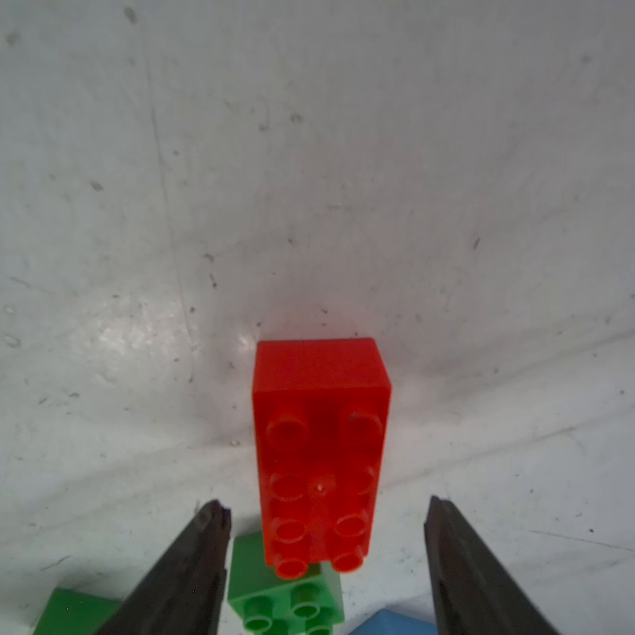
what's the in-plane offset to the green cube at (281, 607) from the tool tip's line
Reply in plain English.
=> Just 0.7 in to the left and 1.8 in down.
